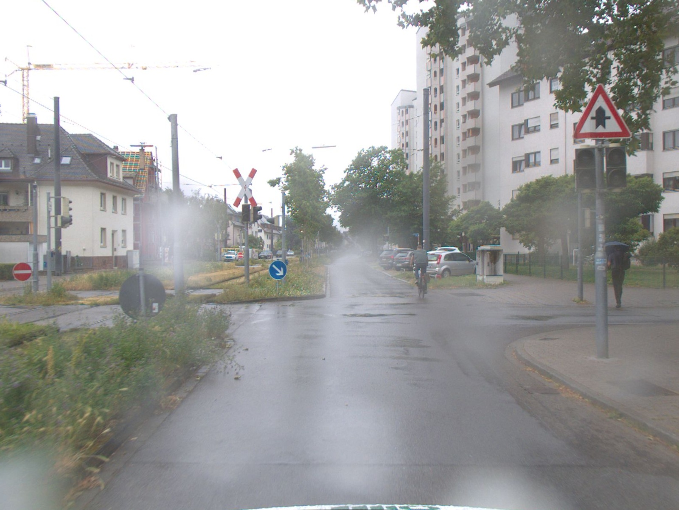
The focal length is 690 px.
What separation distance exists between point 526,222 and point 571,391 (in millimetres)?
29547

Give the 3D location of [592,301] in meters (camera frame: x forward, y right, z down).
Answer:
(21.33, 7.92, 1.40)

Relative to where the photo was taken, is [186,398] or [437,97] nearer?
[186,398]

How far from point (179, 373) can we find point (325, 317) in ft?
46.4

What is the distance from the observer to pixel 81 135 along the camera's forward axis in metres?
59.4

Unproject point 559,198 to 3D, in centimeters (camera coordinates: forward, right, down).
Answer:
(3128, 1011, -248)

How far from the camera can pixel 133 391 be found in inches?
236

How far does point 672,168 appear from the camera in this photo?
4684 cm

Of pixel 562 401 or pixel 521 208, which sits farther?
pixel 521 208

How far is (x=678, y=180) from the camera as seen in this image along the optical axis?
154 ft

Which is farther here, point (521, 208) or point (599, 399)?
point (521, 208)

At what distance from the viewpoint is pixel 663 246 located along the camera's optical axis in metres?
34.3

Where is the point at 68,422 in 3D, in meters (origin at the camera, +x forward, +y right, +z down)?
(4.35, -1.71, 1.01)

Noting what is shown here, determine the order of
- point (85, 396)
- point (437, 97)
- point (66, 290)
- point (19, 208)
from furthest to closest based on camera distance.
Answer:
point (19, 208)
point (66, 290)
point (437, 97)
point (85, 396)

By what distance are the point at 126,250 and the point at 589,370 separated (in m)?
57.8

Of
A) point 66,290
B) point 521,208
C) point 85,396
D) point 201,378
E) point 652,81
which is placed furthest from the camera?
point 521,208

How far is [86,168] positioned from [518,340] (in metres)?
48.5

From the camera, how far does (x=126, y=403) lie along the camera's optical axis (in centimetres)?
592

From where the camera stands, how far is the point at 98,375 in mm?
5994

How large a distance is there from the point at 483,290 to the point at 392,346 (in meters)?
15.2

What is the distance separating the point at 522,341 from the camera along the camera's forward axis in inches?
450

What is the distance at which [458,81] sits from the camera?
9.77 metres

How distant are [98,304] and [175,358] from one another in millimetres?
13772
